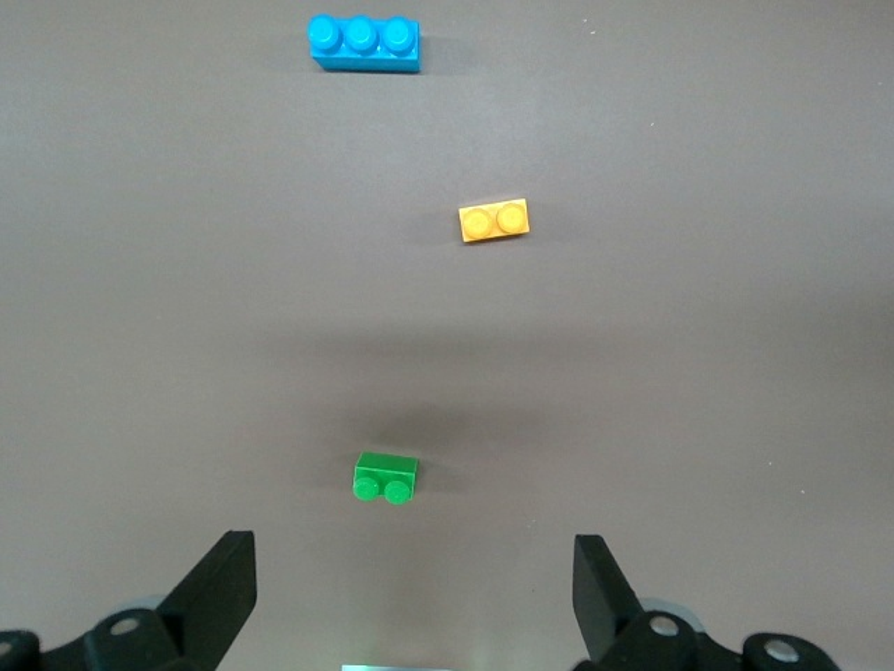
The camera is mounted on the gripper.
**teleop check: sideways distance from claw to the yellow block at pixel [495, 220] in centimeters? Digits only. Positive means right.**
+5.1

**How far must I push the gripper forward so the fingertips line up with the yellow block at pixel [495, 220] in centimeters? Digits only.**
36.1

**In the tool frame, what's the up-or-down component of the offset to the yellow block at pixel [495, 220] from the tool axis in centimeters? Digits only. Use signs: + is down.**
-14.6

